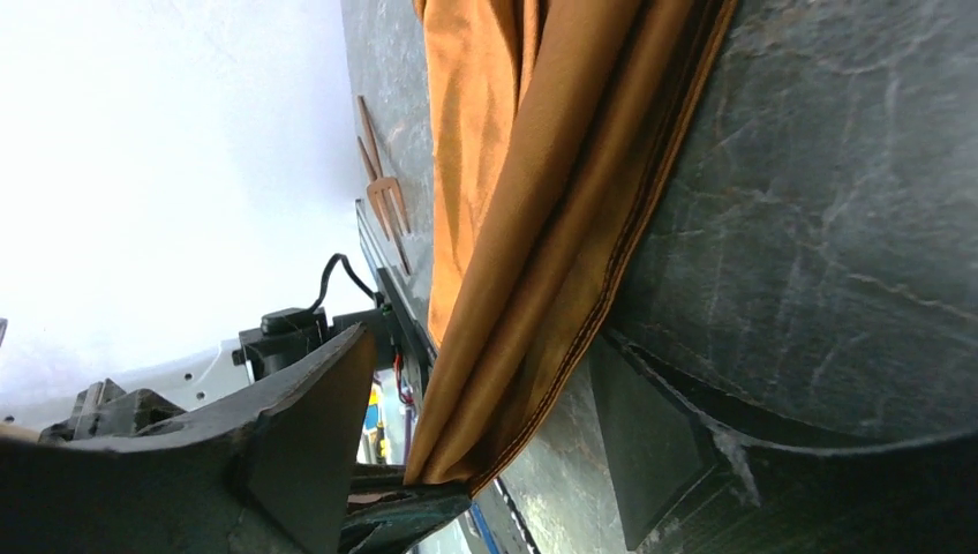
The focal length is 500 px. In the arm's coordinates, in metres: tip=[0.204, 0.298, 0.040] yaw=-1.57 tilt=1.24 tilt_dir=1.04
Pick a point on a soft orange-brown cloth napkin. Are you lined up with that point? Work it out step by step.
Soft orange-brown cloth napkin: pixel (565, 77)
Where the gripper would land if lowered straight down: (481, 334)
Error right in the image ≈ 0.025 m
Error up in the image ≈ 0.071 m
Image right, in the arm's axes = (cos(yaw), sin(yaw)) = (cos(-1.57), sin(-1.57)) = (0.001, -1.000)
Image up, in the arm's axes = (-sin(yaw), cos(yaw)) = (1.000, 0.001)
Move = error right × image right + error up × image up = 0.025 × (0.001, -1.000) + 0.071 × (1.000, 0.001) = (0.071, -0.025) m
Target = tip + move = (0.204, 0.298) + (0.071, -0.025) = (0.275, 0.273) m
Length of the move = √(0.071² + (-0.025)²) = 0.075 m
Lined up (within 0.02 m)? 0.075 ≥ 0.02, so no
